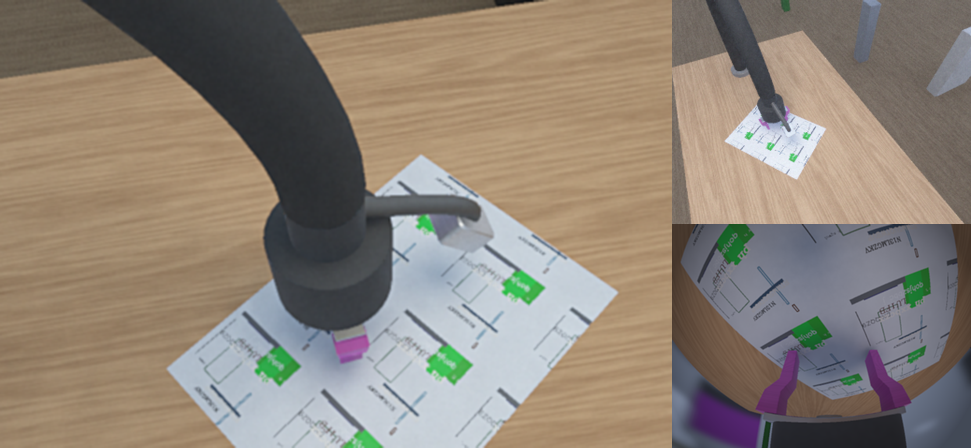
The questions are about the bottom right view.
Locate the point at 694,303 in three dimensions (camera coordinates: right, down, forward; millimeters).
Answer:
(-130, -34, 69)

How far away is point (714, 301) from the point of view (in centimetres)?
7.1

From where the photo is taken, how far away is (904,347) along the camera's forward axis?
105mm

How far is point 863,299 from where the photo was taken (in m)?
0.074

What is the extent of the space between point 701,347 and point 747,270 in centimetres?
16.1

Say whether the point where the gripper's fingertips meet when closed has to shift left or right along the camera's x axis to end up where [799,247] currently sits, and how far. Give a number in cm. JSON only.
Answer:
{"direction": "left", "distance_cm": 2.3}

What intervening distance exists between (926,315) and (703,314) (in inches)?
8.60

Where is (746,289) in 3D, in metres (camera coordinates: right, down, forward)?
(-0.053, -0.033, 0.068)

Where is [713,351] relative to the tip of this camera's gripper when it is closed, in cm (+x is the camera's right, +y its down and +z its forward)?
(-16.5, 0.3, 1.1)

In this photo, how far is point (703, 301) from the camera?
0.069 metres

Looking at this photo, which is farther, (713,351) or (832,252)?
(713,351)

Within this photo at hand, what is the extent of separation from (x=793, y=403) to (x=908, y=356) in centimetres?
24.0

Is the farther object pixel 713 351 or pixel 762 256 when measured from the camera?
pixel 713 351

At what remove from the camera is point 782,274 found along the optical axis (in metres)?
0.063

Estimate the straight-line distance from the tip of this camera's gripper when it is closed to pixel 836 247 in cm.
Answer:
8.8

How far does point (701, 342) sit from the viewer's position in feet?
0.357

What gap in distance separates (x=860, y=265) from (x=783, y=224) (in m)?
0.050

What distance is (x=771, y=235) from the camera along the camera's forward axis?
0.150ft

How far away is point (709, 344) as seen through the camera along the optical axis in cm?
11.0

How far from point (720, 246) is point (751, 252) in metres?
0.029

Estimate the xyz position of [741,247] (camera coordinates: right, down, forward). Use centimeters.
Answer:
(-5.0, -5.5, 4.8)

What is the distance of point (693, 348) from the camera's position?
0.393ft
